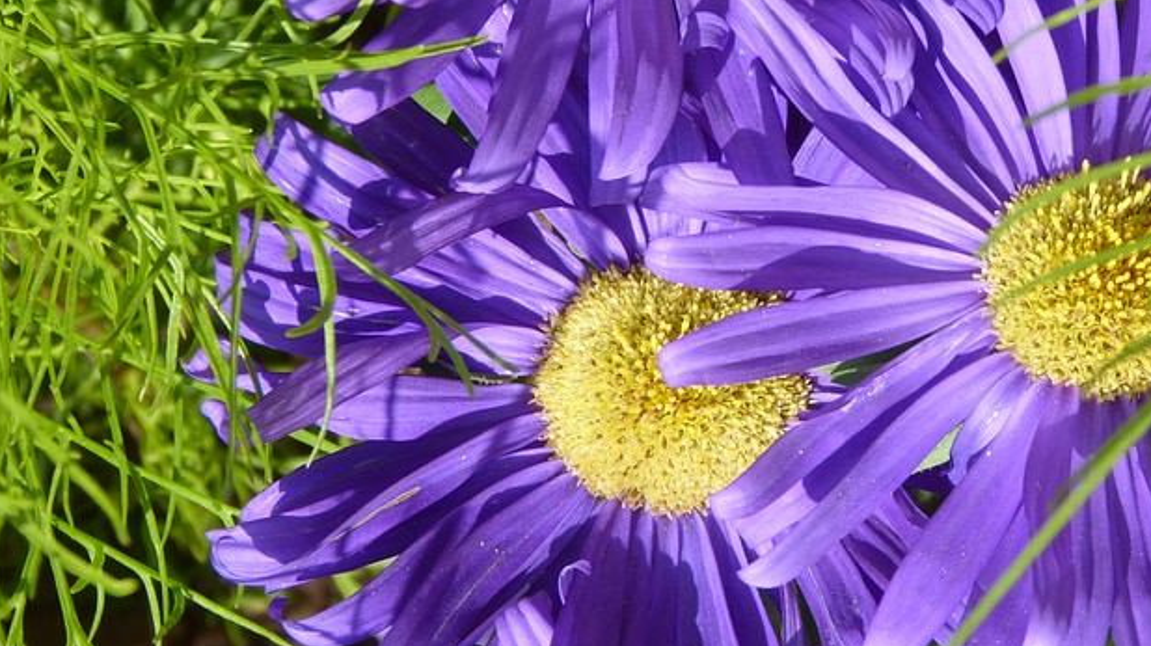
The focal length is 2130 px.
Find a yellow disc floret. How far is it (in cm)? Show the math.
Pixel: (643, 406)
Opposite edges: (555, 317), (744, 470)
Size in the image = √((744 − 555)² + (470 − 317)²) = 243 px
Actual size ≈ 1.5 cm
Distance = focal length × actual size / size in the image = 2130 × 1.5 / 243 = 13.1 cm
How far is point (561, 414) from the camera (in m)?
0.13
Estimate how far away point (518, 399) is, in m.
0.13
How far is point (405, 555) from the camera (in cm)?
12.3
